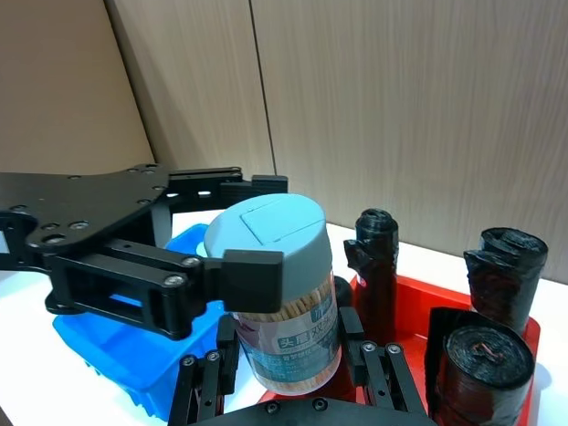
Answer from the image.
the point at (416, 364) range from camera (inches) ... 15.1
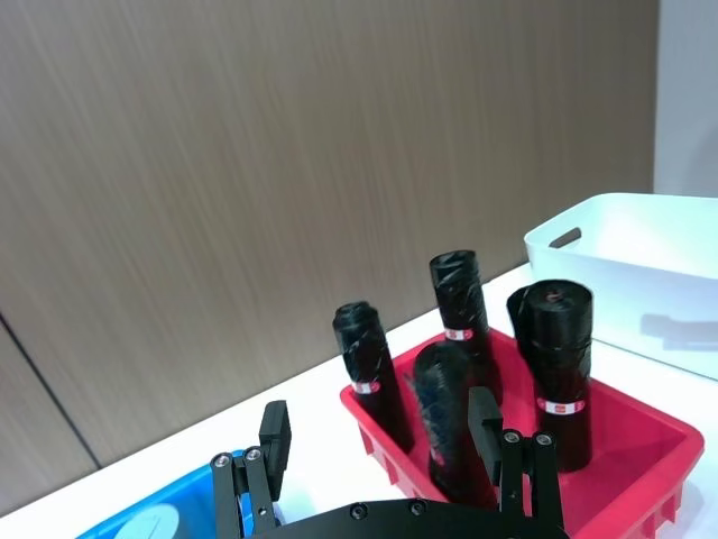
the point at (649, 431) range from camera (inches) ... 12.9
